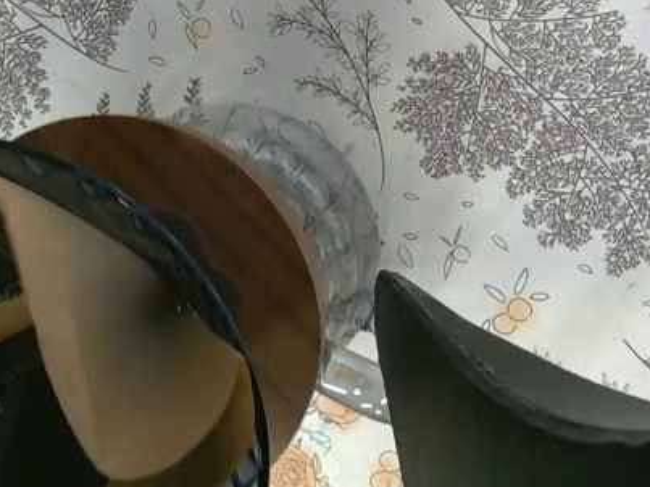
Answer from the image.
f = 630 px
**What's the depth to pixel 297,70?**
about 0.236 m

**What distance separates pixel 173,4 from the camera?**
about 0.232 m

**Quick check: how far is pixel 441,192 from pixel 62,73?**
about 0.156 m

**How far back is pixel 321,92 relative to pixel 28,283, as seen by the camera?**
about 0.160 m

